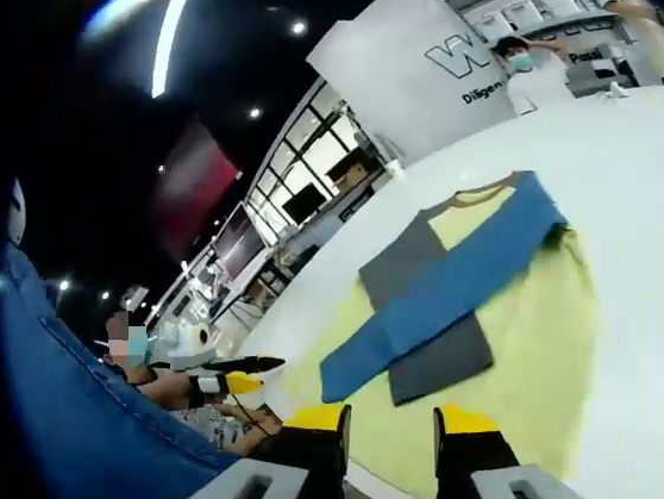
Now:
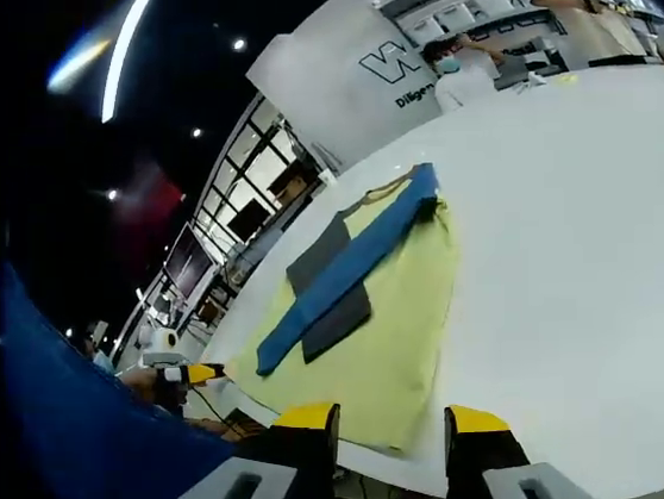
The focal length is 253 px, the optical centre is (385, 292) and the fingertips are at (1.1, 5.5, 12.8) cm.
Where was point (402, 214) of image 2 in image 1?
[522, 237]
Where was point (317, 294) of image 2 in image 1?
[407, 314]
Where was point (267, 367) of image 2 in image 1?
[336, 395]
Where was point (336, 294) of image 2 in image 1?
[438, 323]
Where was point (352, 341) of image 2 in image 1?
[469, 392]
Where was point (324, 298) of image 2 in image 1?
[419, 322]
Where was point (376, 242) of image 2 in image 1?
[488, 263]
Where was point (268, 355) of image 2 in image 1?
[337, 378]
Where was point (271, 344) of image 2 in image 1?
[342, 364]
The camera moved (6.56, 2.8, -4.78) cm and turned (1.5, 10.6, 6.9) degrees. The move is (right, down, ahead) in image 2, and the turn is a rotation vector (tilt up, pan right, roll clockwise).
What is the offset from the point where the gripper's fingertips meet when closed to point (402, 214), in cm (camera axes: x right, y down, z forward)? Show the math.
In image 1: (522, 237)
Lens distortion: too large to triangulate
Depth ≈ 29.5 cm
Right of the camera ≈ 2.1 cm
Down from the camera ≈ -9.4 cm
From the fingertips = (right, down, depth) - fingertips = (2.1, -9.4, 29.5) - (1.1, 5.5, 12.8) = (1.0, -14.9, 16.7) cm
Between the fingers? no
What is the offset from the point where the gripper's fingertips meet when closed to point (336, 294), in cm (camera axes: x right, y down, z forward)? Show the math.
In image 1: (438, 323)
Lens distortion: small
With the camera's turn undone = (438, 323) rotated by (-1.5, -10.6, -6.9) degrees = (394, 325)
Disparity in x = 394 - 336 = 58 px
Pixels from centre = 394 - 385 = 9 px
Depth = (focal length · move right - pixels from centre · move ahead) / disparity = (253 · 6.56 - 9 · (-4.78)) / 58 = (1659.68 - (-43.02)) / 58 = 1702.7 / 58 = 29.4 cm
Right of the camera = (x - centre x) · depth / focal length = (336 - 385) · 29.4 / 253 = -5.7 cm
Down from the camera = (y - centre y) · depth / focal length = (294 - 292) · 29.4 / 253 = 0.2 cm
From the fingertips = (right, down, depth) - fingertips = (-5.7, 0.2, 29.4) - (1.1, 5.5, 12.8) = (-6.8, -5.3, 16.6) cm
Between the fingers? no
